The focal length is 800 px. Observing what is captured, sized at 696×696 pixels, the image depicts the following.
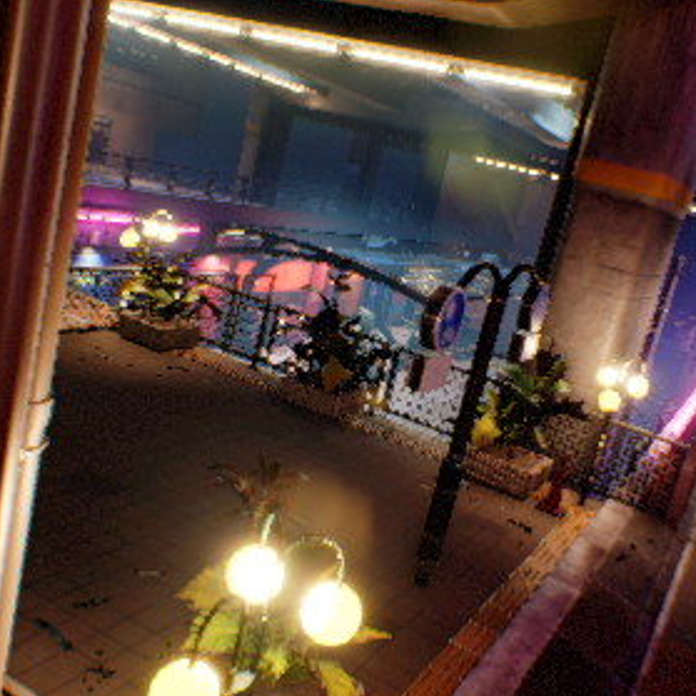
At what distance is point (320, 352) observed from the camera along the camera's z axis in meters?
12.9

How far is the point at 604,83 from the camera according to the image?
1205 centimetres

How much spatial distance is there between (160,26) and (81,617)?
116 ft

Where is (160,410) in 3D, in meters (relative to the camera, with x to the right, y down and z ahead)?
(-2.62, 0.88, 11.55)

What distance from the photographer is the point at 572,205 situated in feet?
41.2

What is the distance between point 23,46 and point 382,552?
7.56 m

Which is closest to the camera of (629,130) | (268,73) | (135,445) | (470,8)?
(135,445)

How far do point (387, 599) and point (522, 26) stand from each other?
9.95 meters

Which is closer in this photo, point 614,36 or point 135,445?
point 135,445

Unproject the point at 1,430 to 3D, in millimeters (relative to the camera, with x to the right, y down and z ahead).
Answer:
(-883, 211, 2116)

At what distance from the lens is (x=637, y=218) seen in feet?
39.6

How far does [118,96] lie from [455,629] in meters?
56.3

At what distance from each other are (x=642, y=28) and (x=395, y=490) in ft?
25.4

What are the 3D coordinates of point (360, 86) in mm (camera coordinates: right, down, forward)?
(816, -13979, 42581)

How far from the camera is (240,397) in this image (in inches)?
509

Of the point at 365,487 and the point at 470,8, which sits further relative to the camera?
the point at 470,8

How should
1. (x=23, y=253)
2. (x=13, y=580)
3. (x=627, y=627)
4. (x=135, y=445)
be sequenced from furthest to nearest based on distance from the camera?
(x=135, y=445)
(x=627, y=627)
(x=13, y=580)
(x=23, y=253)

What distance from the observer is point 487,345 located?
762cm

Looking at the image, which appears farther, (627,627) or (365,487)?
(365,487)

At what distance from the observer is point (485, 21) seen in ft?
43.9

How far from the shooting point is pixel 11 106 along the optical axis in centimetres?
191

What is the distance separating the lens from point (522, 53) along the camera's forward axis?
44.4ft

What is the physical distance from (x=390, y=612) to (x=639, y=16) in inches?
371
